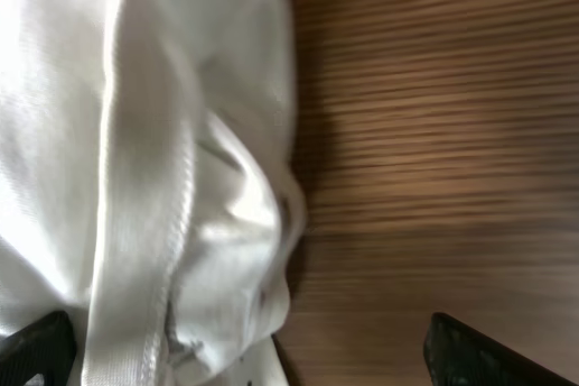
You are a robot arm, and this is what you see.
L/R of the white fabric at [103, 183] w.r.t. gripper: Left.
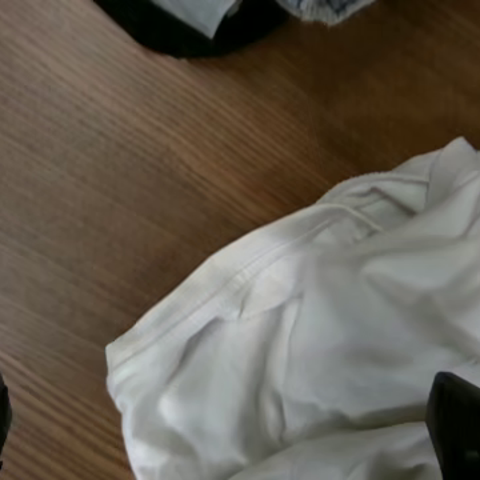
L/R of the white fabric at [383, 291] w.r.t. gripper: Right.
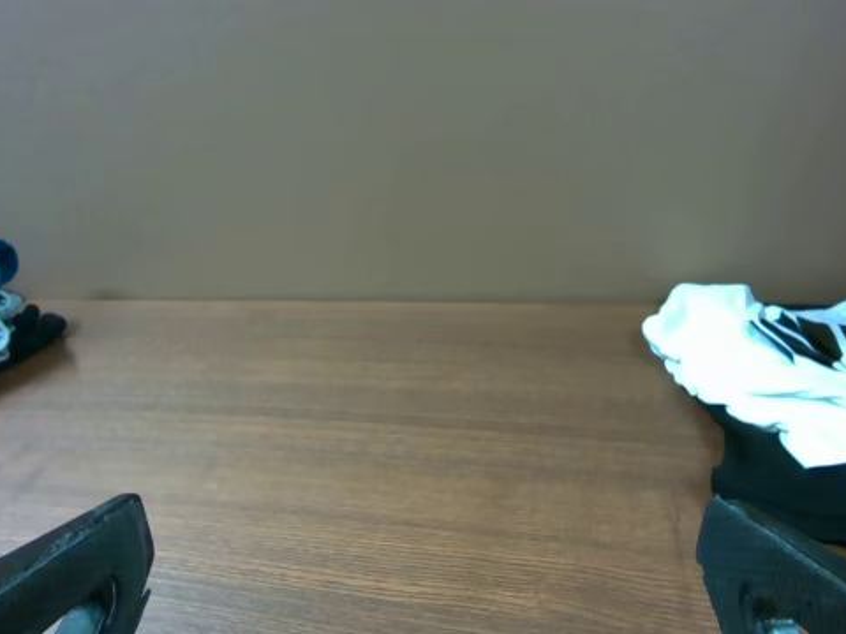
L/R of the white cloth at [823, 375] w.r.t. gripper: Right.
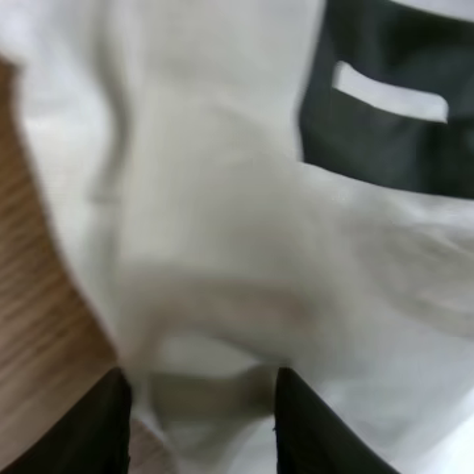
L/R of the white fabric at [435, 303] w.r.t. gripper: Right.
